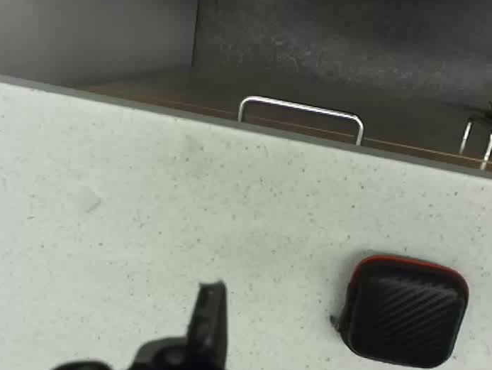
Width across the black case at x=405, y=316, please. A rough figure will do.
8 centimetres

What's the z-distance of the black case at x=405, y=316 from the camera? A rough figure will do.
34 centimetres

